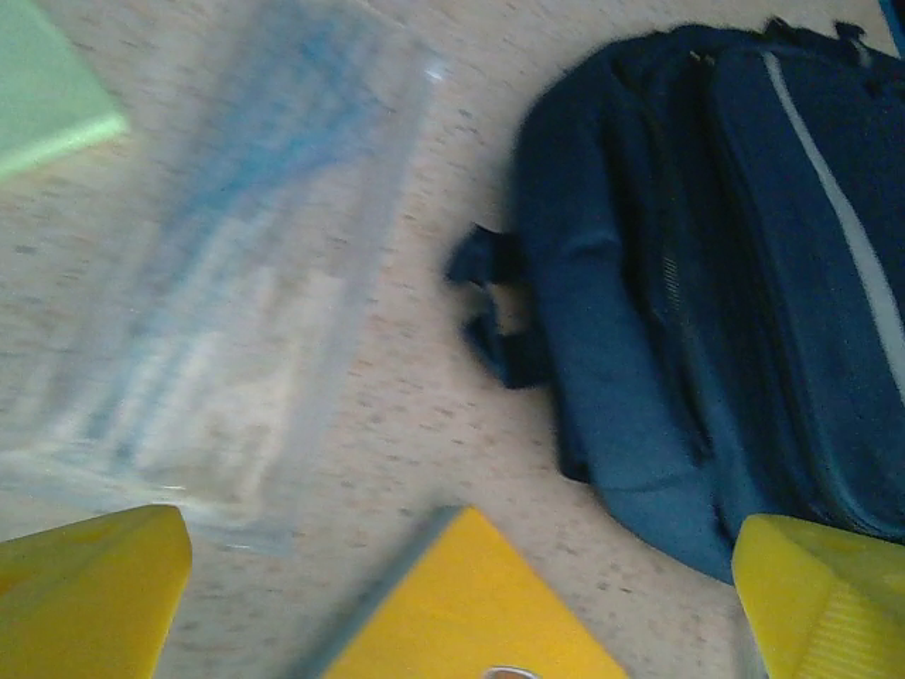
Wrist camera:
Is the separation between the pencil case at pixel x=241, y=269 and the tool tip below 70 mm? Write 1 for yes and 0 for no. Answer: 0
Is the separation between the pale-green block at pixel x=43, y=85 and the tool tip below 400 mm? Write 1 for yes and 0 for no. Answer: 1
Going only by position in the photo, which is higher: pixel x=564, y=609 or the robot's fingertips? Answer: the robot's fingertips
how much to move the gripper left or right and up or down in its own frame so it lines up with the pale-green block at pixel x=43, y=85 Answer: left by 138 mm, up by 66 mm
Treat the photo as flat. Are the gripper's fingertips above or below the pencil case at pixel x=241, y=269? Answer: below
